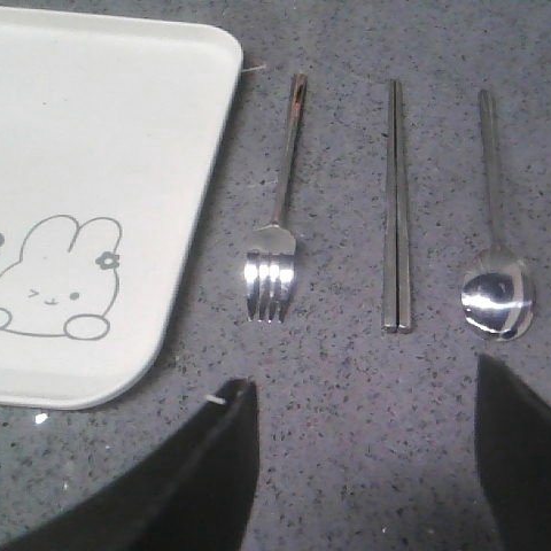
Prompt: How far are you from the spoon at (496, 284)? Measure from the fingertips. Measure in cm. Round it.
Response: About 19 cm

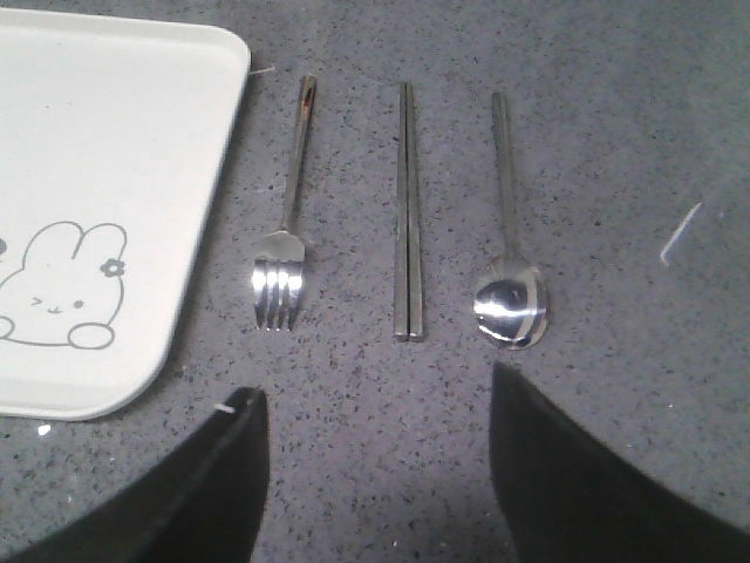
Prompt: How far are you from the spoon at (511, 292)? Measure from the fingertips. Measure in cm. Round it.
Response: About 19 cm

